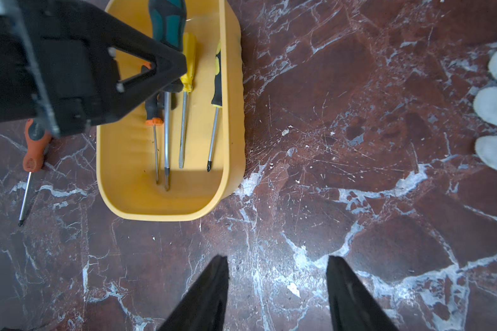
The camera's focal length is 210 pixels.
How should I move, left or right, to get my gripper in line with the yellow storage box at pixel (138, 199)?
left
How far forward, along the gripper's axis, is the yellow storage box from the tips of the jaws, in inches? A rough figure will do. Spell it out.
five inches
